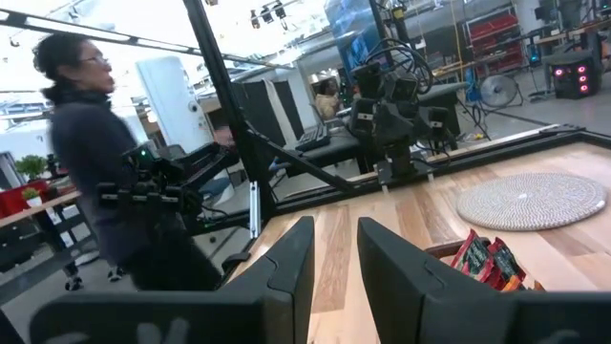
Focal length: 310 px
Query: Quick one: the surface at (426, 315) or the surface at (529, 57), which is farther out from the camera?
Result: the surface at (529, 57)
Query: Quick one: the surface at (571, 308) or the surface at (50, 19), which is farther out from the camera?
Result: the surface at (50, 19)
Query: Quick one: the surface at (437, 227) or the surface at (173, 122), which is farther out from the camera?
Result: the surface at (173, 122)
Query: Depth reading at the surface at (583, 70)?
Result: approximately 3.72 m
